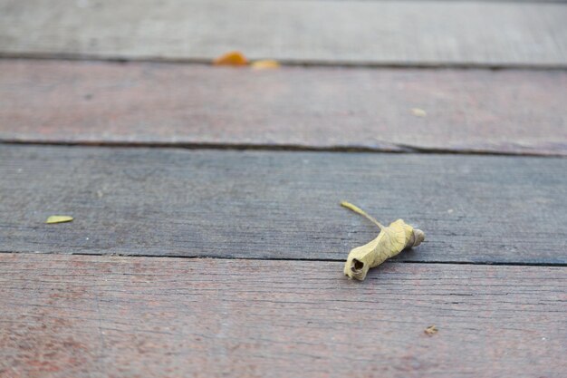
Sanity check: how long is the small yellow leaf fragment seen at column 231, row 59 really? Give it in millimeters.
27 mm.

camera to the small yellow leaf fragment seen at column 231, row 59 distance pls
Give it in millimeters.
836 mm.

